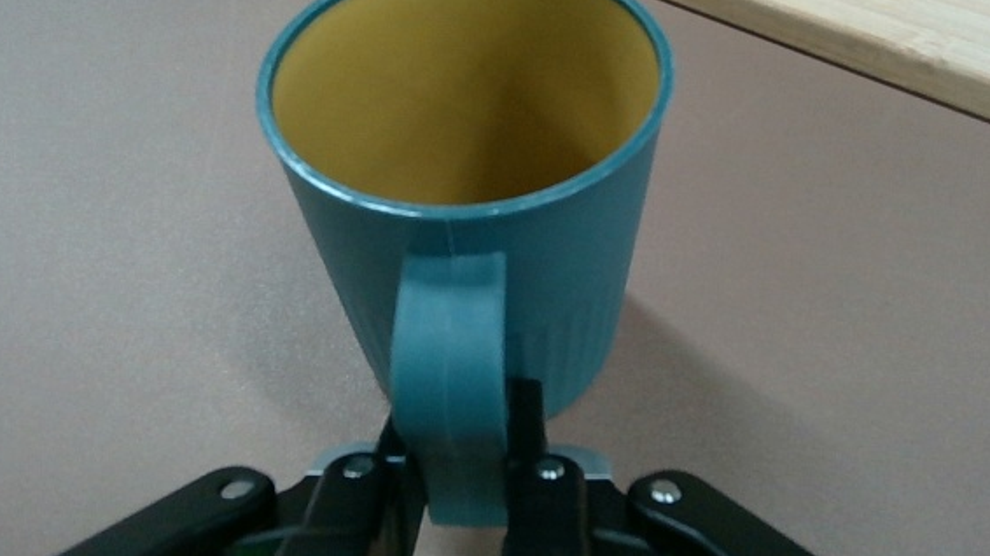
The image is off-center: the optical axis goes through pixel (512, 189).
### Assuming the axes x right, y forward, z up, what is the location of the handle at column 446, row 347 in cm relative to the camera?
[-1.0, 10.3, -2.4]

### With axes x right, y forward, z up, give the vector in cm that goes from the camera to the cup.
[-1.3, 17.5, 2.1]

